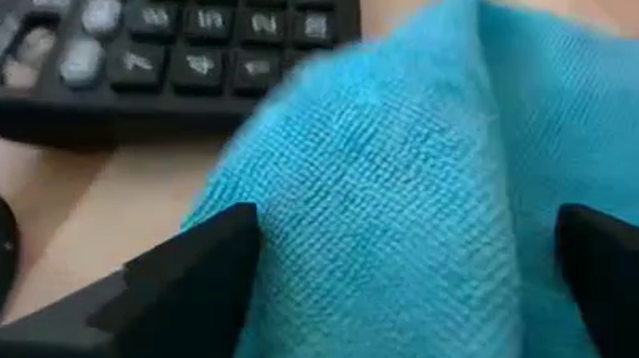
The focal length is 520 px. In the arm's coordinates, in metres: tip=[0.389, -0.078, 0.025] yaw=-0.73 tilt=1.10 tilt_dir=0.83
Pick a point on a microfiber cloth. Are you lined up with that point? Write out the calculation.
Microfiber cloth: pixel (410, 159)
Going straight down, the gripper lands at: (410, 225)
Error right in the picture ≈ -0.001 m
Error up in the picture ≈ 0.006 m
Picture right, in the arm's axes = (cos(yaw), sin(yaw)) = (cos(-0.73), sin(-0.73)) = (0.745, -0.667)
Picture up, in the arm's axes = (-sin(yaw), cos(yaw)) = (0.667, 0.745)
Move = error right × picture right + error up × picture up = -0.001 × (0.745, -0.667) + 0.006 × (0.667, 0.745) = (0.003, 0.005) m
Target = tip + move = (0.389, -0.078) + (0.003, 0.005) = (0.392, -0.073) m
Length of the move = √(0.003² + 0.005²) = 0.006 m
Lined up (within 0.02 m)? 0.006 < 0.02, so yes
